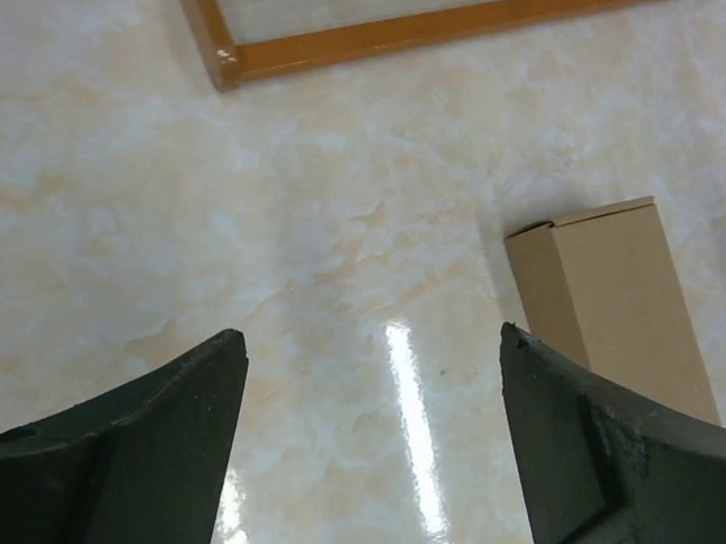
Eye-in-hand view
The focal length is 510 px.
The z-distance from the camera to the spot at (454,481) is 12.7 inches.
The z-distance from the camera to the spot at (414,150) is 13.9 inches.
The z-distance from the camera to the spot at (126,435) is 3.1 inches.
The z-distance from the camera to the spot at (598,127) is 16.1 inches.
